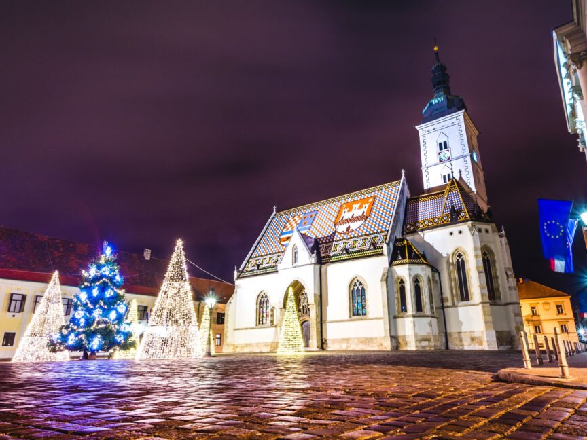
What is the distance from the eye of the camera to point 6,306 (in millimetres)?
31869

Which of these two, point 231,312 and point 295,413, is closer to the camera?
point 295,413

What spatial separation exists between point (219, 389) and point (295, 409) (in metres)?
2.56

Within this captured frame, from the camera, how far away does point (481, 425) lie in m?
3.41

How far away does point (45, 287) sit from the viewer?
34.0m

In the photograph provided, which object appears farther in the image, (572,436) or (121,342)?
(121,342)

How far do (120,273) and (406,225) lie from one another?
29.5 meters

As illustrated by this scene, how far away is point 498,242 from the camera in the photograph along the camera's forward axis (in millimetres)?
29727

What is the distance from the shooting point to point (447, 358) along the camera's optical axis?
1595cm

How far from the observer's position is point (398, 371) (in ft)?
32.2

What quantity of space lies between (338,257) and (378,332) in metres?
7.20

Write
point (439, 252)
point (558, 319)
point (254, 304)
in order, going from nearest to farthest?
1. point (439, 252)
2. point (254, 304)
3. point (558, 319)

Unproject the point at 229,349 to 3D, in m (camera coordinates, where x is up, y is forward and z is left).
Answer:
(-12.19, 36.27, 6.02)

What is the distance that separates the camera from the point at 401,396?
5295 millimetres

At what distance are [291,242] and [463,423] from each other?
3170cm

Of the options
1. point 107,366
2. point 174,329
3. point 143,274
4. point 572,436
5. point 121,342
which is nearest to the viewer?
point 572,436

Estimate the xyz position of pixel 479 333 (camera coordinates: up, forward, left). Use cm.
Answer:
(-801, 2704, -1318)

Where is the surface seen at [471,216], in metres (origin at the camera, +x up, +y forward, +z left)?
(0.24, 29.99, -13.96)

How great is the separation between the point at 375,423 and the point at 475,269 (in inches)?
1098

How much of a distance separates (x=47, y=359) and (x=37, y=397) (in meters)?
23.4

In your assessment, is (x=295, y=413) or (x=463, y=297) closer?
(x=295, y=413)

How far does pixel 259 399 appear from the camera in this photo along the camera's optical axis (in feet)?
17.3

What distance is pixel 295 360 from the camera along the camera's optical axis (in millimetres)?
16359
